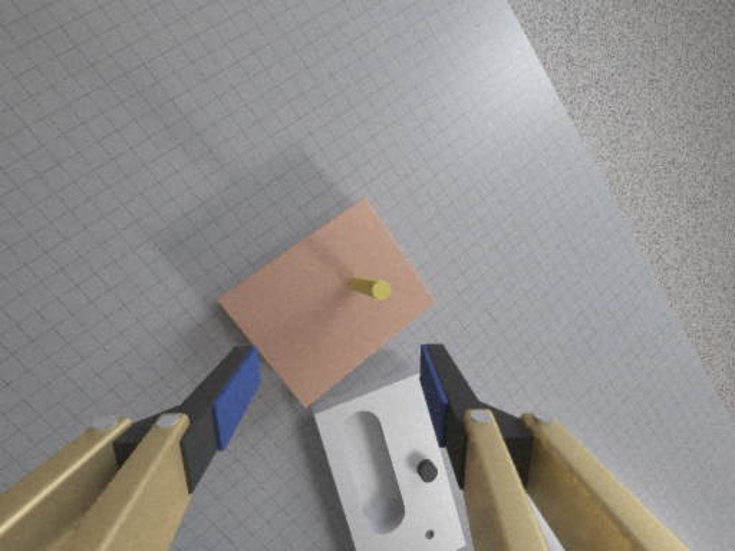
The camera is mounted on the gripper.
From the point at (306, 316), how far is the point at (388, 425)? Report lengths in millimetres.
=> 97
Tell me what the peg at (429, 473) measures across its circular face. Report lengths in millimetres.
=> 13
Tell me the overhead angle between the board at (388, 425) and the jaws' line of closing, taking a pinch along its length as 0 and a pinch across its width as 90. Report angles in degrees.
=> 75
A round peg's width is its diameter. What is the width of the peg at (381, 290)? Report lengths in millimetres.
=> 9
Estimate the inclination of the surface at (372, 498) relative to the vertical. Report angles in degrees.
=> 90
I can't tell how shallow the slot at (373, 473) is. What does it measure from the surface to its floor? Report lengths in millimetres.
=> 12
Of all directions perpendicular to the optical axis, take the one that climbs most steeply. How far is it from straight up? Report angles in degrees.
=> 76
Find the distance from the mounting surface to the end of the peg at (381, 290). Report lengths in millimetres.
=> 57
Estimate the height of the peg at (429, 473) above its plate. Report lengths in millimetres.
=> 6
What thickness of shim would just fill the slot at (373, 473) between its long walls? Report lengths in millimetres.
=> 28
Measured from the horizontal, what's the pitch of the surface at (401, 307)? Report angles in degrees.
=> 0
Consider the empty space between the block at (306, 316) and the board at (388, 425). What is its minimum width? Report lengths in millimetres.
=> 12
